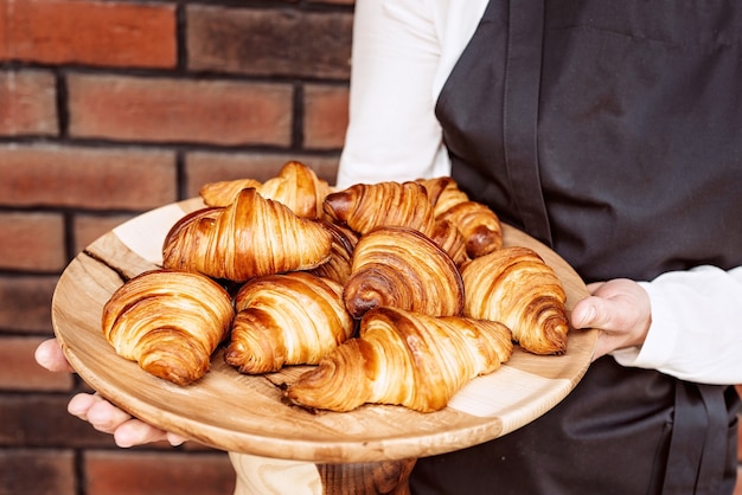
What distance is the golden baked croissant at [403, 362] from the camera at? about 87.4 centimetres
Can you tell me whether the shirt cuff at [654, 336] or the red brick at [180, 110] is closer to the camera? the shirt cuff
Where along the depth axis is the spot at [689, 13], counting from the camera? about 109.9 centimetres
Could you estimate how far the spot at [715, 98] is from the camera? about 108.8 centimetres
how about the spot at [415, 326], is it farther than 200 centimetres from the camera nope
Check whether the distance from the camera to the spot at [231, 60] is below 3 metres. yep
